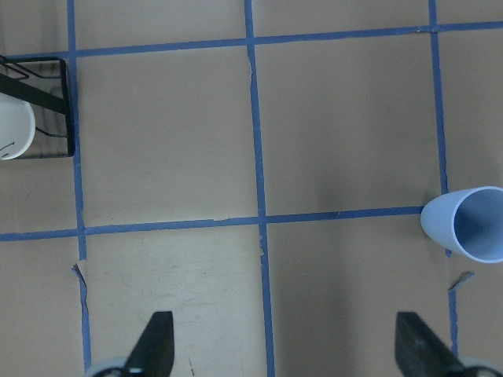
Is the cup at (464, 220) less than 21 centimetres from the gripper's fingertips?
Answer: No
